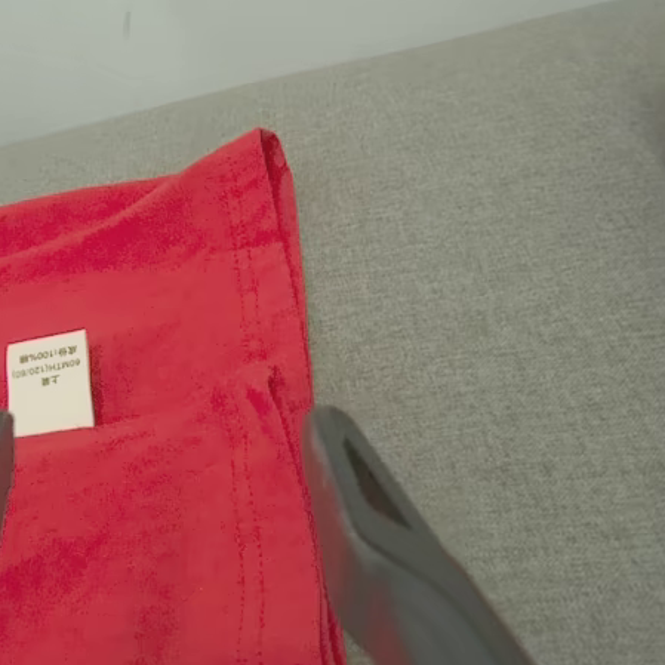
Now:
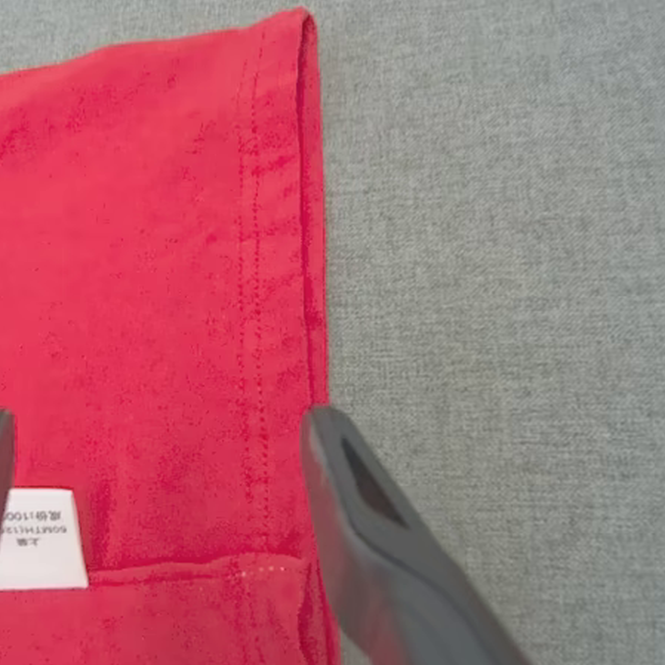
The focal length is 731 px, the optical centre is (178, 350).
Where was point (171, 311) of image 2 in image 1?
[126, 577]
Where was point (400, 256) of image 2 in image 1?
hidden
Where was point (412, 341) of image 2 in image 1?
hidden
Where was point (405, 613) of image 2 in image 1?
on the gripper
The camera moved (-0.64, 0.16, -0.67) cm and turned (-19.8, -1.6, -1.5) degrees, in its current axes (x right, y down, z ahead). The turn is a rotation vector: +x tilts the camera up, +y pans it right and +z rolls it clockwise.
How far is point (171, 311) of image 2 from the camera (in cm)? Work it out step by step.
Same point in image 1: (126, 577)
Lens distortion: small
Without the rotation = (126, 577) rotated by (19.8, 1.6, 1.5) degrees = (146, 316)
Disparity in x = 146 - 171 = -25 px
Pixels from centre = 146 - 178 = -32 px
Depth = (focal length × move right - pixels from centre × move ahead) / disparity = (731 × (-0.64) - (-32) × (-0.67)) / (-25) = (-467.84 - 21.44) / (-25) = -489.28 / (-25) = 19.6 cm
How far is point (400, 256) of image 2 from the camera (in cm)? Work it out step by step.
Same point in image 1: hidden, so can't triangulate
Depth by eye ≈ 18.7 cm
